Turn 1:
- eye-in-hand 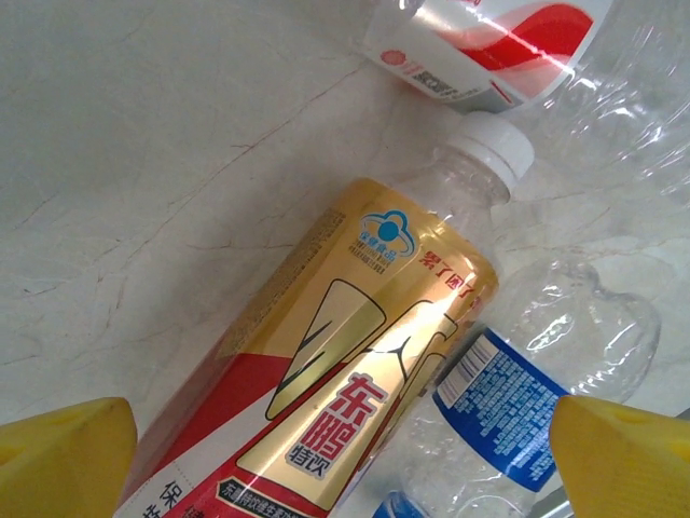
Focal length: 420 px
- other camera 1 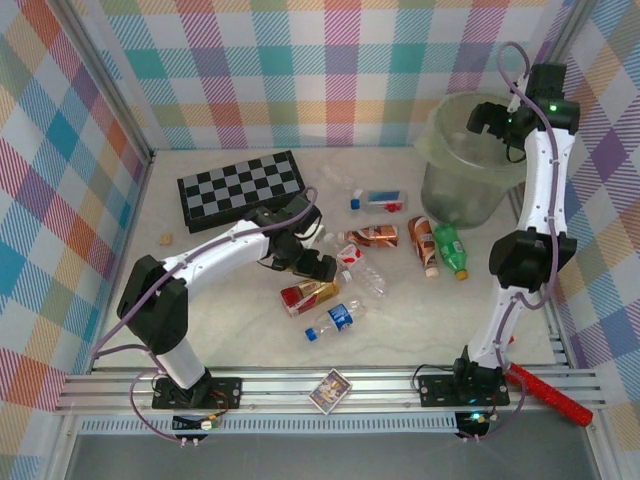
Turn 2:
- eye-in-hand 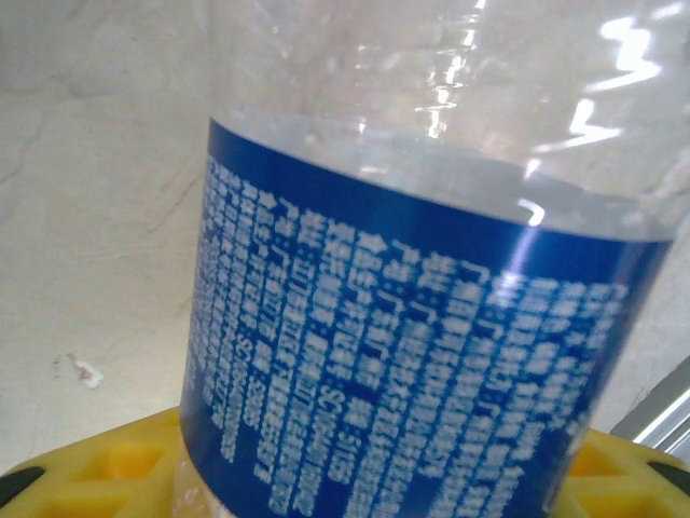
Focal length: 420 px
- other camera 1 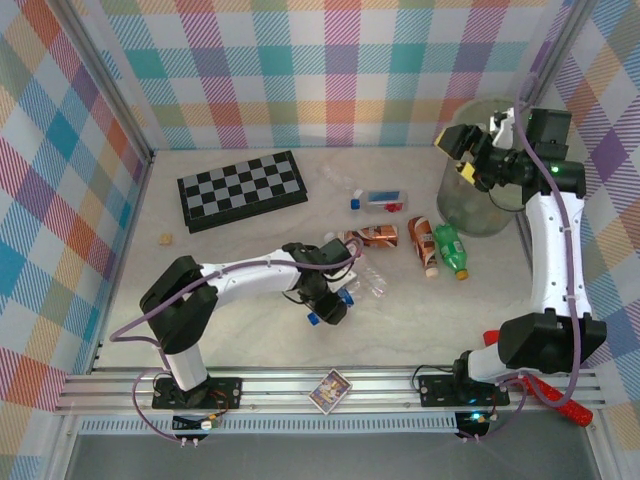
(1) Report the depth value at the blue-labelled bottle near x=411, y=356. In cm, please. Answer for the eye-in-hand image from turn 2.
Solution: 5.1
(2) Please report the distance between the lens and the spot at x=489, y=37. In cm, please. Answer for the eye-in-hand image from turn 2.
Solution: 10.8
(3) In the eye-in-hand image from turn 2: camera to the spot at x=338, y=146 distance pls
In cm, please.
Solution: 10.6
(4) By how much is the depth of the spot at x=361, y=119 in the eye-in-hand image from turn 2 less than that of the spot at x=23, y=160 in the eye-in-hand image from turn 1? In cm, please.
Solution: 3.5
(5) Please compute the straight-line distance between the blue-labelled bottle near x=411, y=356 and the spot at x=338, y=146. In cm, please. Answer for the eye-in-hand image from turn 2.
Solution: 6.9
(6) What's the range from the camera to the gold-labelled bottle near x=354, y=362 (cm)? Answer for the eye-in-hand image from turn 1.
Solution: 12.3
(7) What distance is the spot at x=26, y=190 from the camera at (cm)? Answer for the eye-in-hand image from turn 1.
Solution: 14.7
